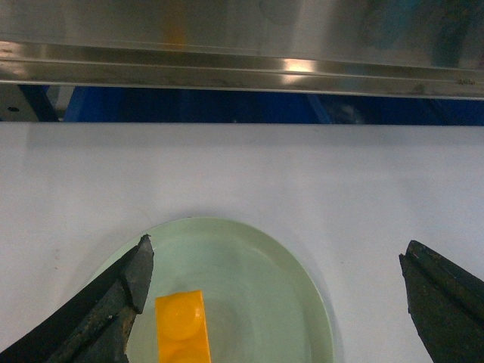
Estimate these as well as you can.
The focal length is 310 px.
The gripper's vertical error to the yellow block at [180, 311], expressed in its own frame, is 7.7 centimeters down.
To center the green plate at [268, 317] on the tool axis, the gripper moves 0.7 centimeters right and 13.5 centimeters down.
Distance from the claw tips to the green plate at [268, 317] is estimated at 15.5 centimeters.
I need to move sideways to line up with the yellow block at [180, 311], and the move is 4.7 centimeters left.
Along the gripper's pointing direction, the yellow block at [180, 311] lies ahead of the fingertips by 3.8 centimeters.
